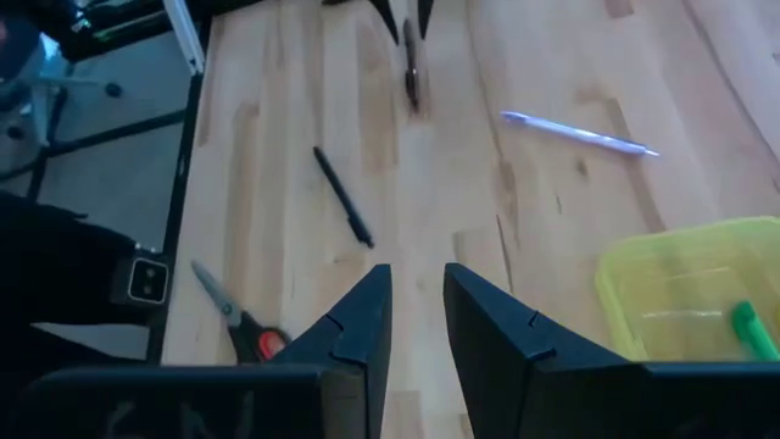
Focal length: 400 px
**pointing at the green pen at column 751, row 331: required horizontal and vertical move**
247 millimeters right; 119 millimeters down

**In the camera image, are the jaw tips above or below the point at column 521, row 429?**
Above

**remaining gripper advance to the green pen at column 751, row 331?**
About 137 millimeters

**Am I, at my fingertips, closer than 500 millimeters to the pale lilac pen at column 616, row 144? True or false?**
True

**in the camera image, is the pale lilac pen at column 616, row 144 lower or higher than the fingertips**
Higher

